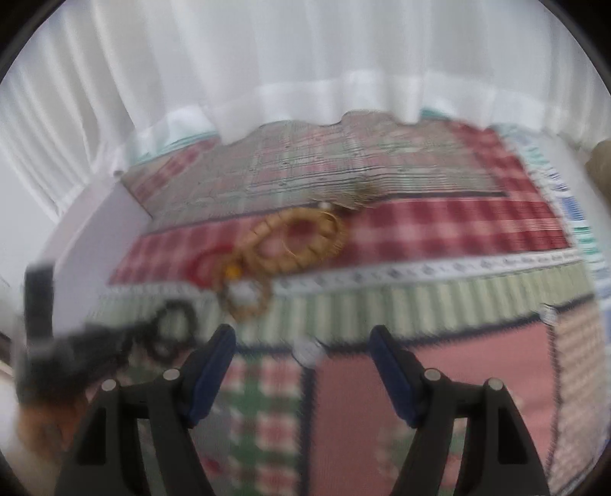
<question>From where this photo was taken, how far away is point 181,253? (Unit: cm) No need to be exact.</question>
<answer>About 27 cm from the camera.</answer>
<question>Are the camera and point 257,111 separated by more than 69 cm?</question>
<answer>nope</answer>
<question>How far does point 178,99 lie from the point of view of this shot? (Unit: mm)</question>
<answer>It's about 415 mm away.</answer>
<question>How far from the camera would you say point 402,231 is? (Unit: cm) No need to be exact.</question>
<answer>Looks like 22 cm.</answer>
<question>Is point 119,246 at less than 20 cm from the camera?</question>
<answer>nope</answer>
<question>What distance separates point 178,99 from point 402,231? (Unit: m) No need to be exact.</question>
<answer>Close to 0.59 m.</answer>
